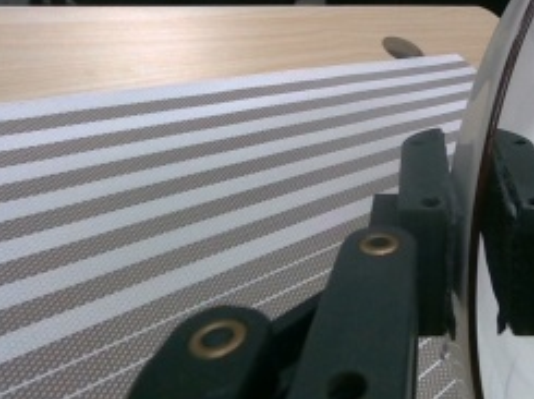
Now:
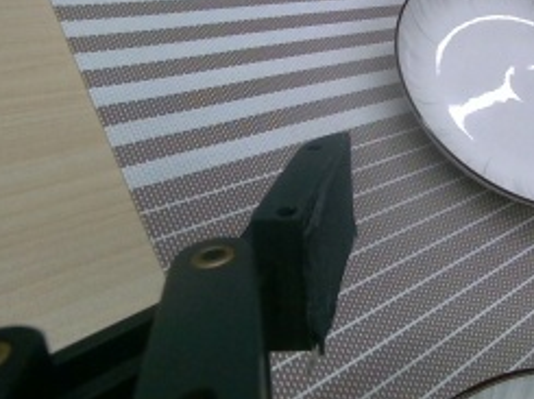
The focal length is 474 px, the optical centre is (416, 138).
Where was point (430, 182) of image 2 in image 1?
hidden
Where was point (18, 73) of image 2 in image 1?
out of view
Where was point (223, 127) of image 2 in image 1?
[94, 282]
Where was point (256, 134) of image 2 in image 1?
[130, 285]
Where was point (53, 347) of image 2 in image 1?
out of view
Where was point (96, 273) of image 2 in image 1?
out of view
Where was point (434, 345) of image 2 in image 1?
out of view
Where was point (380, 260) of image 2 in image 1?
out of view
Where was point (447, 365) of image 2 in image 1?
out of view
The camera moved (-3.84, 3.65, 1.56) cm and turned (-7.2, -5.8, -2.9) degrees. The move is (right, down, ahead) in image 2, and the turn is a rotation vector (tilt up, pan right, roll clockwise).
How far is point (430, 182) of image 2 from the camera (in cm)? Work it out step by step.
Match in image 1: hidden, so can't triangulate
Estimated depth: about 25.1 cm
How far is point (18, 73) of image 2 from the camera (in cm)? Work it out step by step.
Match in image 1: out of view, so can't triangulate
Estimated depth: about 20.1 cm
